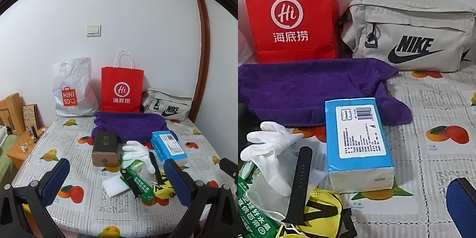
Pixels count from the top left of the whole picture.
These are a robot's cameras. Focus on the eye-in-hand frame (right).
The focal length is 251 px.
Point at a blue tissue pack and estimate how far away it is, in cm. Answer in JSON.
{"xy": [358, 143], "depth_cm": 35.4}
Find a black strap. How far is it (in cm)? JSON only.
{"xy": [301, 184], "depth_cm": 33.7}
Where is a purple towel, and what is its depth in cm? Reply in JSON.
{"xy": [311, 94], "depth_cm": 56.1}
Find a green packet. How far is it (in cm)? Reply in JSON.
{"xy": [254, 224], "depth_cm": 29.4}
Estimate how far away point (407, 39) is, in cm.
58.8
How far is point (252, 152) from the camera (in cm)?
35.5
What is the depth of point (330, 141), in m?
0.36
